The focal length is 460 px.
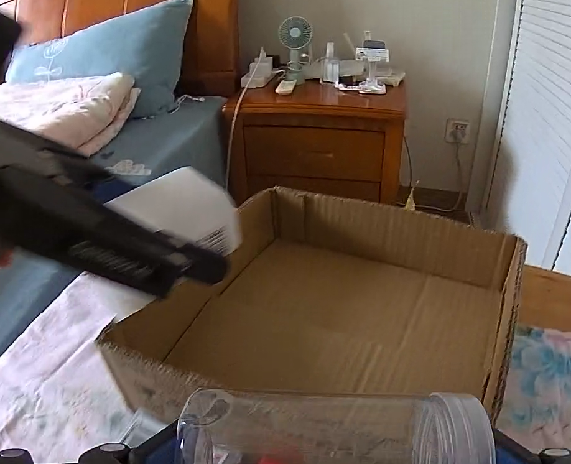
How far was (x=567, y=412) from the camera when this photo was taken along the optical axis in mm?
286

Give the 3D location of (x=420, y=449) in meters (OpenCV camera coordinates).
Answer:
(0.034, 0.055, 0.106)

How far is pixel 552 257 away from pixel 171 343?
0.728m

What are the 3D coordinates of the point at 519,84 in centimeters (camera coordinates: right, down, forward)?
(65.3, -45.6, 117.5)

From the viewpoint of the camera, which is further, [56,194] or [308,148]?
[308,148]

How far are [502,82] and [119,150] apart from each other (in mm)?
1150

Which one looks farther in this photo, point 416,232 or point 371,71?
point 371,71

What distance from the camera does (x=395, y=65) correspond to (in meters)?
1.426

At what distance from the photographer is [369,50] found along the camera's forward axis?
120.0 centimetres

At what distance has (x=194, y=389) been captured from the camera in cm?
25.3

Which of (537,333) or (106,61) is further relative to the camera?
(106,61)

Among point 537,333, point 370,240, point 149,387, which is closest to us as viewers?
point 149,387

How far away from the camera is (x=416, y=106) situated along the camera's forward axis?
4.870 ft

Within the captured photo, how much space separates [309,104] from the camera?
115.6 centimetres

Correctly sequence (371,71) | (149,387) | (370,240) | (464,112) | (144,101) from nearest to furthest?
(149,387)
(370,240)
(144,101)
(371,71)
(464,112)

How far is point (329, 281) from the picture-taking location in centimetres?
42.7

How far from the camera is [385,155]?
118.5 centimetres

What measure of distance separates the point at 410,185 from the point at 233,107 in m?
0.742

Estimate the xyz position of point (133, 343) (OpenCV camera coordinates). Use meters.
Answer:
(-0.111, 0.076, 0.315)

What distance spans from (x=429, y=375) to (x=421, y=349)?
0.095 feet

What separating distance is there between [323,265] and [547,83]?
850 mm

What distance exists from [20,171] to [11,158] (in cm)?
1.5

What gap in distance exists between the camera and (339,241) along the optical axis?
45.8cm
